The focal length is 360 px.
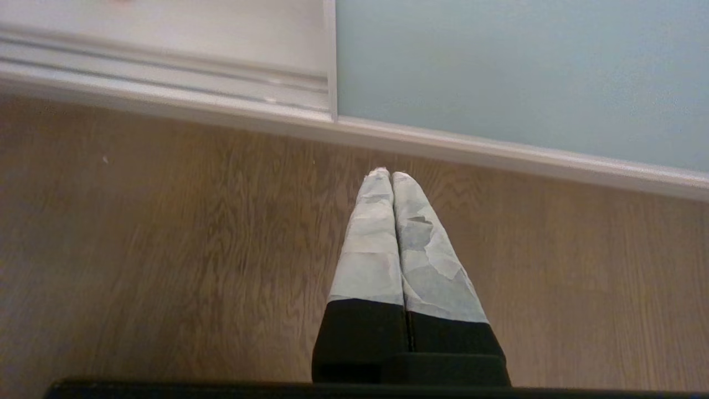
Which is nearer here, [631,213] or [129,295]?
[129,295]

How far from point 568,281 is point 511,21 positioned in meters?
0.484

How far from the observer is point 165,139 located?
690mm

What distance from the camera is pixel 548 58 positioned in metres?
0.435

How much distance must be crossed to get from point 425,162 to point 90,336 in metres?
0.662

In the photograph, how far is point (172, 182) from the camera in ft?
2.191

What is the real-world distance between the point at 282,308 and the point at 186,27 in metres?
0.552

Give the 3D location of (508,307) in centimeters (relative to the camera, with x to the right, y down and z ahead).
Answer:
(27.3, 18.9, 63.5)

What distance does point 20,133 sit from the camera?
67.8 cm

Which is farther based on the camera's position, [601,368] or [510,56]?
[601,368]

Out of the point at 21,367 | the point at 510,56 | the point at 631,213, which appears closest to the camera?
the point at 510,56

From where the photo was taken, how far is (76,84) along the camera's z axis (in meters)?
0.650

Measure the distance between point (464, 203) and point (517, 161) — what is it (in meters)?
0.126

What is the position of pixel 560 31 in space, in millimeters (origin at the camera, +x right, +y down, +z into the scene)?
(229, -189, 395)

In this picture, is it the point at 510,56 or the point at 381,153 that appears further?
the point at 381,153

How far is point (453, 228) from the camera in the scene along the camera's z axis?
2.192ft

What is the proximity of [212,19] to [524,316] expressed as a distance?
796 mm

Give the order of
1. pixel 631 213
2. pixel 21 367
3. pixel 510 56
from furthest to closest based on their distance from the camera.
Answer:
pixel 631 213 > pixel 21 367 > pixel 510 56

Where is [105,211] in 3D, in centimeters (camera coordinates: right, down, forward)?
(-45.5, 1.9, 64.7)

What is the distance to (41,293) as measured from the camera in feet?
1.985

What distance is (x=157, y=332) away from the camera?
1.960 feet

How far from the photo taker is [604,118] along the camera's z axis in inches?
20.66

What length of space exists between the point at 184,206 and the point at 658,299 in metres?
0.890
